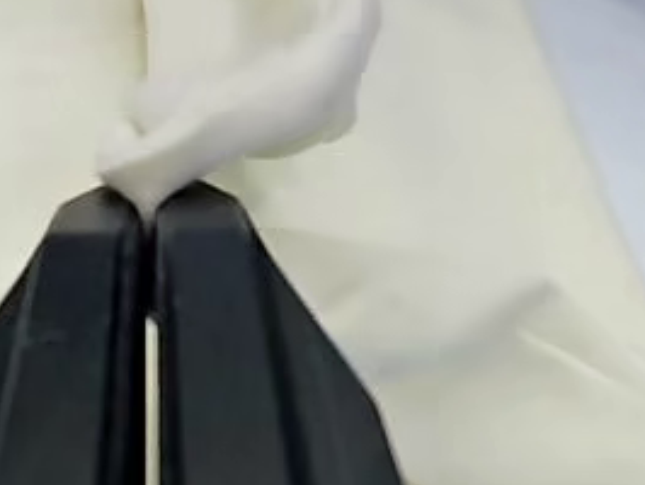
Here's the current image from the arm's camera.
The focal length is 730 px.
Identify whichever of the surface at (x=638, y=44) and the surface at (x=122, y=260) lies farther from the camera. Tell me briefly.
That's the surface at (x=638, y=44).
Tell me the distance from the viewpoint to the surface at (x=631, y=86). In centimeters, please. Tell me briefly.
Estimated at 34.6 cm.
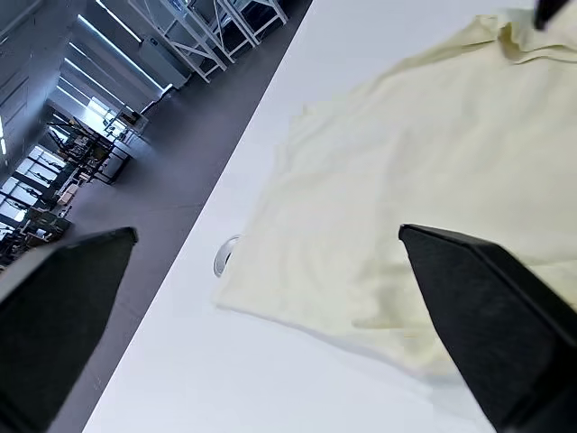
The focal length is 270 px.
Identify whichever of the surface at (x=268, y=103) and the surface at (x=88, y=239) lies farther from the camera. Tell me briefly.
That's the surface at (x=268, y=103).
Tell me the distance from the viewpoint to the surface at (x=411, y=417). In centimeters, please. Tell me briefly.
Estimated at 15.5 cm.
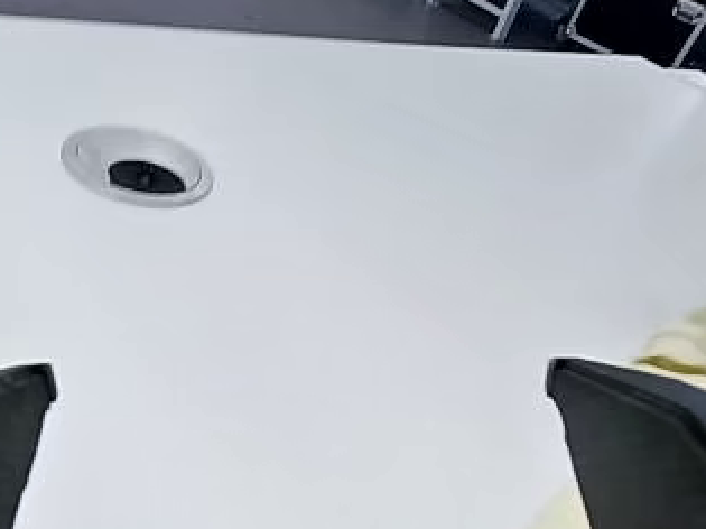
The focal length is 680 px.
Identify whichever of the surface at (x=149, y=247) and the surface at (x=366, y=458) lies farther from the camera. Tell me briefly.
That's the surface at (x=149, y=247).
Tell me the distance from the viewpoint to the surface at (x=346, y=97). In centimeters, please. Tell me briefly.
Estimated at 48.2 cm.
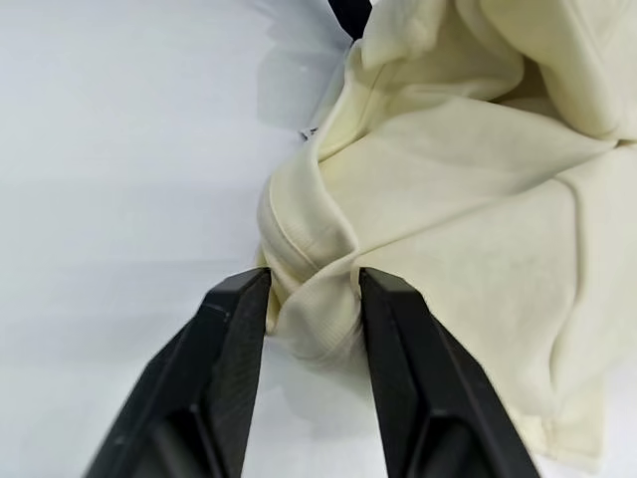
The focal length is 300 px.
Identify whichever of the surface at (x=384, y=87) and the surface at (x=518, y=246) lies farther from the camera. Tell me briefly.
That's the surface at (x=384, y=87).
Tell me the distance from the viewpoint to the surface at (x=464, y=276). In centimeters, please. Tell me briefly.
Estimated at 10.3 cm.
